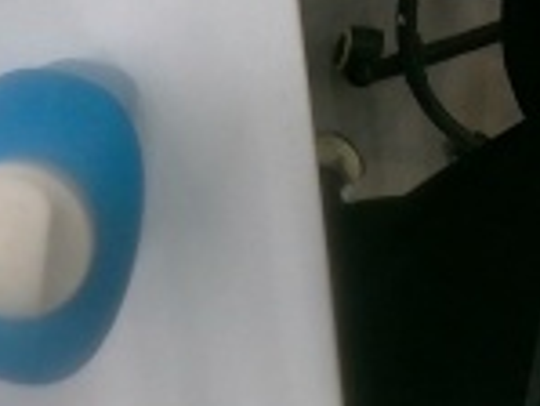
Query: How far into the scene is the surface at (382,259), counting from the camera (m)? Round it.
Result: 0.52m
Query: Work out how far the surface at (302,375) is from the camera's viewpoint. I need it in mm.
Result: 385mm
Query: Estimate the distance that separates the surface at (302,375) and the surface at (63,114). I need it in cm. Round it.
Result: 24cm
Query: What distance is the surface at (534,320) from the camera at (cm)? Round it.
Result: 49cm
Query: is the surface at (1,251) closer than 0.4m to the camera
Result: yes
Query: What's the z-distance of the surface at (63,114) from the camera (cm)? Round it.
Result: 18cm
